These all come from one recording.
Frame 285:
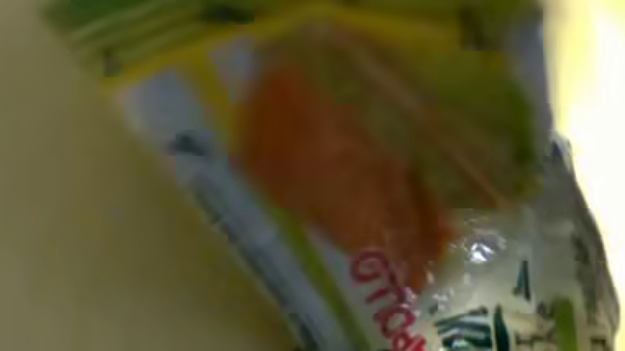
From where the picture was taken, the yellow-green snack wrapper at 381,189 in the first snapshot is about 89 millimetres away.
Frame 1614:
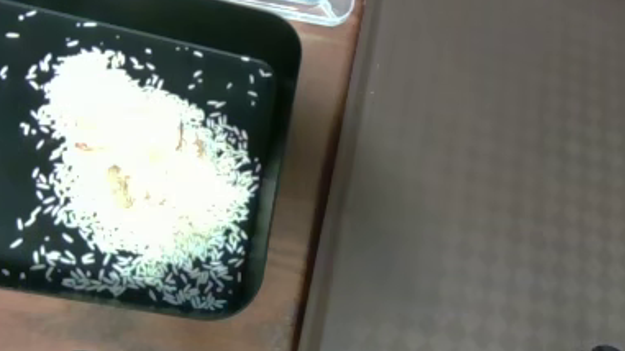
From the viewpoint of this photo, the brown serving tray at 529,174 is 371 millimetres away.
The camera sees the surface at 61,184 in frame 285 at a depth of 76 millimetres.
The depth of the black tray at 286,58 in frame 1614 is 349 millimetres.
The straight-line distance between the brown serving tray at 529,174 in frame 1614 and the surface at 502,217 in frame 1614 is 41 millimetres.
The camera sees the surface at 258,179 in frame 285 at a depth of 84 millimetres.
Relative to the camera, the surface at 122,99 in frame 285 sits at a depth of 77 millimetres.
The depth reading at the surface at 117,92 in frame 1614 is 333 millimetres.
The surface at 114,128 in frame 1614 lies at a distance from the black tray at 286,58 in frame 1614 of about 115 millimetres.
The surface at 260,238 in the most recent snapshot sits 310 millimetres from the camera.
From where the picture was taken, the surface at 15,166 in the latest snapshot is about 308 millimetres away.
